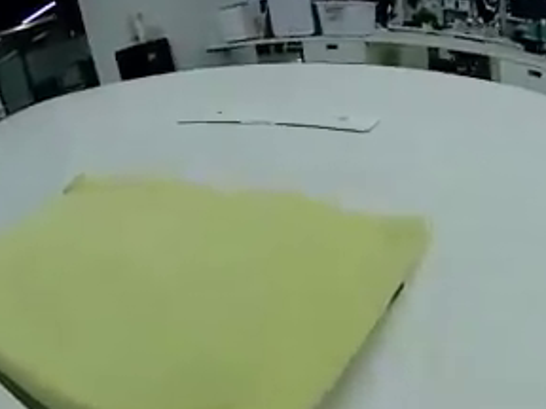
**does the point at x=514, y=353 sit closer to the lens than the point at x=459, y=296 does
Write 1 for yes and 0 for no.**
1

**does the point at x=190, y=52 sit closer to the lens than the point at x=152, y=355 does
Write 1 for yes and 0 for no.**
0

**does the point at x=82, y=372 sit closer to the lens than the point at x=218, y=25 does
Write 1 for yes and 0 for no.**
1

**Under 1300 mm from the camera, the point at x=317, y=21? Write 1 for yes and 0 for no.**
0

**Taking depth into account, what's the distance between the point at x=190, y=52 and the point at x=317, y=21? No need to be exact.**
1024 mm

